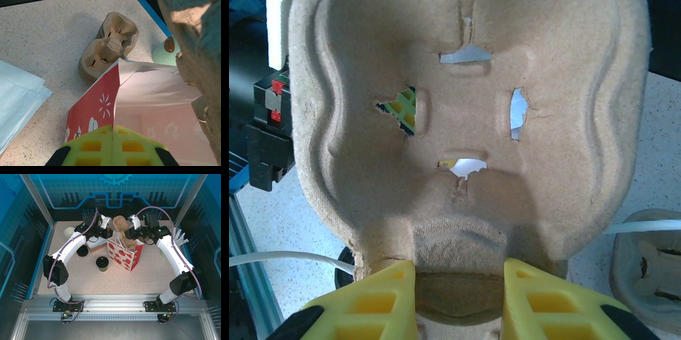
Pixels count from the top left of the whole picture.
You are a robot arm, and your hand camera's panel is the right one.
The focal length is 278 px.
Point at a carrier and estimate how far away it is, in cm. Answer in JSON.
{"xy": [469, 128], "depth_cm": 12.0}
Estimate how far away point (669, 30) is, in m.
0.388
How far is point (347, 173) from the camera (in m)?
0.091
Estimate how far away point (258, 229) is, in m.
0.557
